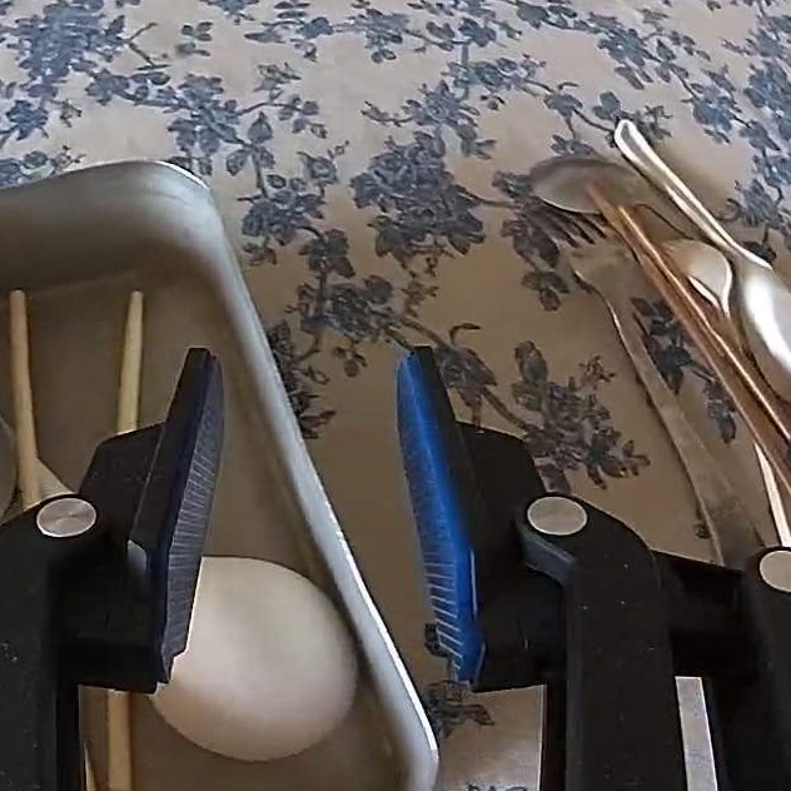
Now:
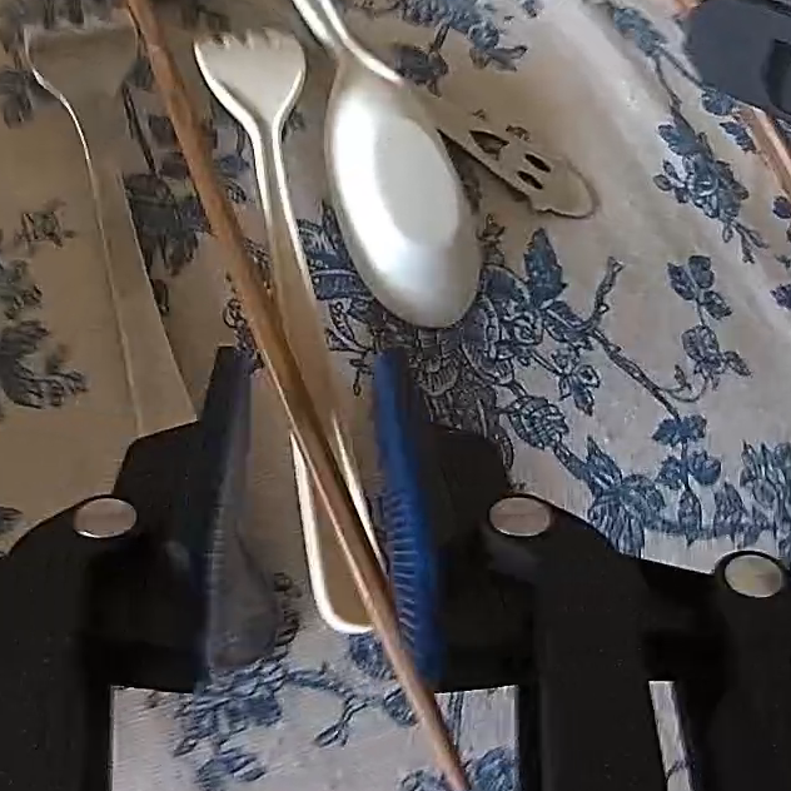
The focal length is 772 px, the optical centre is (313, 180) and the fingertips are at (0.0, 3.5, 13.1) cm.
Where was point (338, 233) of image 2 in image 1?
[754, 358]
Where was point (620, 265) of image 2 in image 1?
out of view
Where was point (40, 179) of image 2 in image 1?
[581, 342]
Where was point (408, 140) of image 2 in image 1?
[787, 302]
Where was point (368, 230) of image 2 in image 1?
[778, 355]
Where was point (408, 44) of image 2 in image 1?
[751, 240]
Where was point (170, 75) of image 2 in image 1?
[658, 274]
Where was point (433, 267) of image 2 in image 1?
out of view
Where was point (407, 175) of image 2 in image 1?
[790, 322]
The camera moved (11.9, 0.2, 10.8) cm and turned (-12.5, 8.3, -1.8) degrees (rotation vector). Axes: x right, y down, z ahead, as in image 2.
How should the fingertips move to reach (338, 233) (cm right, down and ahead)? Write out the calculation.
Match in image 1: (754, 358)
Lens distortion: too large to triangulate
Depth by eye ≈ 17.4 cm
Right of the camera = (x - centre x) * depth / focal length = (338 - 313) * 17.4 / 772 = 0.6 cm
Down from the camera = (y - centre y) * depth / focal length = (233 - 180) * 17.4 / 772 = 1.2 cm
Offset = (right, down, depth) - fingertips = (0.6, 1.2, 17.4) - (0.0, 3.5, 13.1) = (0.6, -2.3, 4.3) cm
Between the fingers? no
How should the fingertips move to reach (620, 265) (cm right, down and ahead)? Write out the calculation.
Match in image 1: out of view, so can't triangulate
Depth by eye ≈ 18.1 cm
Right of the camera ≈ 7.7 cm
Down from the camera ≈ 2.1 cm
Offset = (right, down, depth) - fingertips = (7.7, 2.1, 18.1) - (0.0, 3.5, 13.1) = (7.7, -1.4, 5.0) cm
Between the fingers? no
